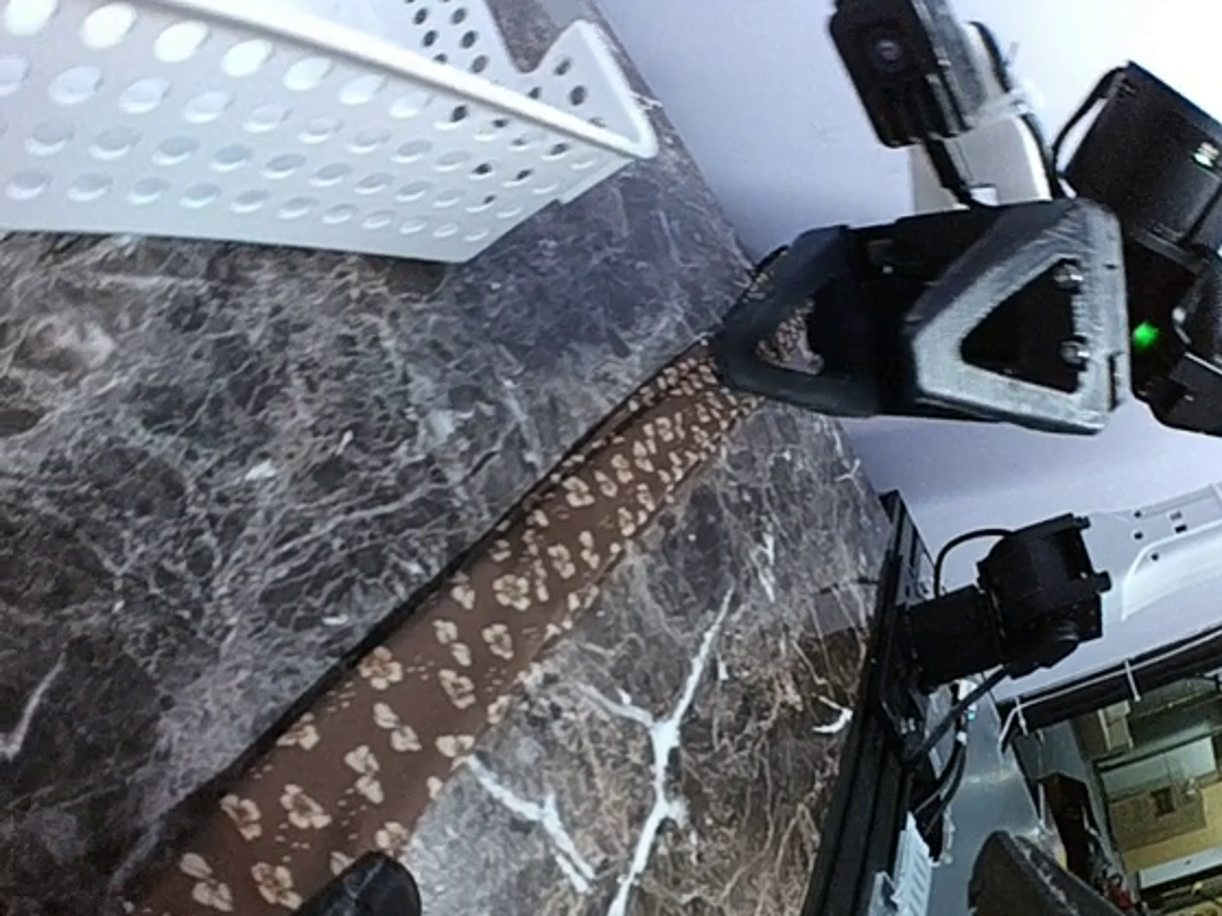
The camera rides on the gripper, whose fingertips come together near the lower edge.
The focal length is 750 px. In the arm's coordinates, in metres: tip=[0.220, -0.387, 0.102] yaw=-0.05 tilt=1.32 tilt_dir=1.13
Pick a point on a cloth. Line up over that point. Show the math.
Cloth: pixel (342, 788)
Going straight down, the gripper lands at: (336, 909)
Error right in the picture ≈ -0.008 m
Error up in the picture ≈ 0.026 m
Picture right, in the arm's axes = (cos(yaw), sin(yaw)) = (cos(-0.05), sin(-0.05)) = (0.999, -0.050)
Picture up, in the arm's axes = (-sin(yaw), cos(yaw)) = (0.050, 0.999)
Move = error right × picture right + error up × picture up = -0.008 × (0.999, -0.050) + 0.026 × (0.050, 0.999) = (-0.007, 0.026) m
Target = tip + move = (0.220, -0.387) + (-0.007, 0.026) = (0.213, -0.361) m
Length of the move = √((-0.007)² + 0.026²) = 0.027 m
Lined up to begin with (within 0.02 m)? 0.027 ≥ 0.02, so no
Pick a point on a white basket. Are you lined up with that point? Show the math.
White basket: pixel (333, 110)
Going straight down, the gripper lands at: (336, 909)
Error right in the picture ≈ -0.090 m
Error up in the picture ≈ 0.133 m
Picture right, in the arm's axes = (cos(yaw), sin(yaw)) = (cos(-0.05), sin(-0.05)) = (0.999, -0.050)
Picture up, in the arm's axes = (-sin(yaw), cos(yaw)) = (0.050, 0.999)
Move = error right × picture right + error up × picture up = -0.090 × (0.999, -0.050) + 0.133 × (0.050, 0.999) = (-0.083, 0.137) m
Target = tip + move = (0.220, -0.387) + (-0.083, 0.137) = (0.137, -0.250) m
Length of the move = √((-0.083)² + 0.137²) = 0.160 m
Lined up (within 0.02 m)? 0.160 ≥ 0.02, so no
